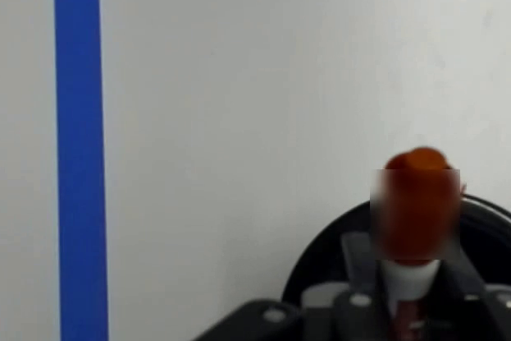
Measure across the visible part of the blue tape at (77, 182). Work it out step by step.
True size ≈ 2.3 cm
Endpoints: (58, 183), (103, 182)
Apparent size = √((103 − 58)² + (183 − 182)²) = 45 px
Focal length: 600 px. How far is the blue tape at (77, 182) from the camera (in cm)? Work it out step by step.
Distance from the camera = focal length × true size / apparent size = 600 × 2.3 / 45 = 30.7 cm
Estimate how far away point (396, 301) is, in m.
0.149
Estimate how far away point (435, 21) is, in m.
0.305
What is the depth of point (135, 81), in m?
0.308
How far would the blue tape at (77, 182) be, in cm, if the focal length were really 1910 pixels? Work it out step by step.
Distance from the camera = focal length × true size / apparent size = 1910 × 2.3 / 45 = 97.6 cm
